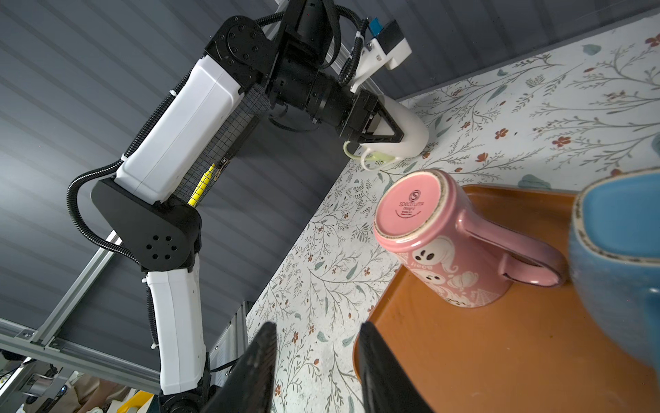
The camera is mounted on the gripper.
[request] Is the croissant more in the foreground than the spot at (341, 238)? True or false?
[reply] not in the image
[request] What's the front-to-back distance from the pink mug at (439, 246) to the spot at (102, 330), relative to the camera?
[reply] roughly 42.1cm
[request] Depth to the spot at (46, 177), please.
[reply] roughly 52.4cm
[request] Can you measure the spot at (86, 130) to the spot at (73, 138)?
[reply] roughly 3.1cm
